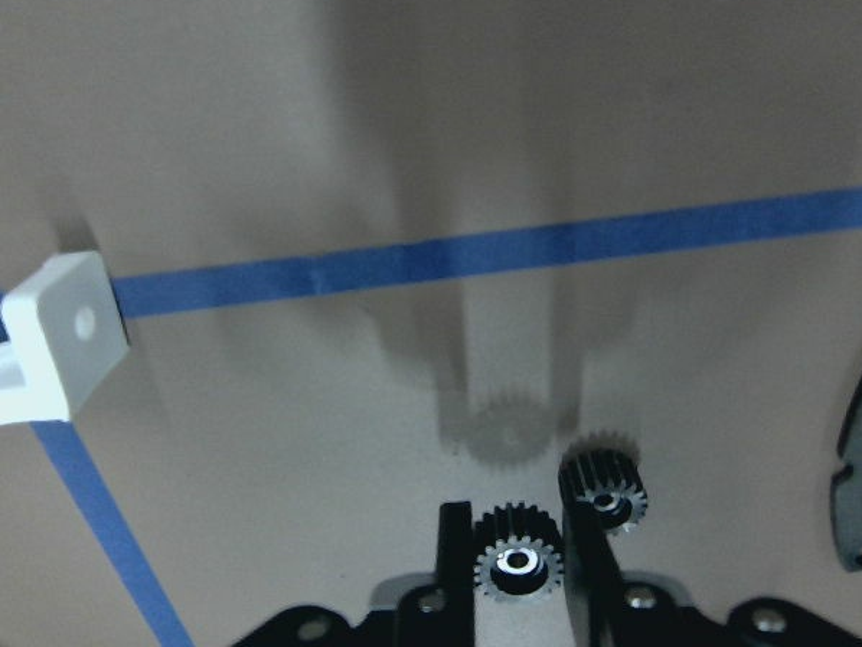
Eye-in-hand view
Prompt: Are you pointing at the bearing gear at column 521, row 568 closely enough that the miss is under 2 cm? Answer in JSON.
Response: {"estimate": true}

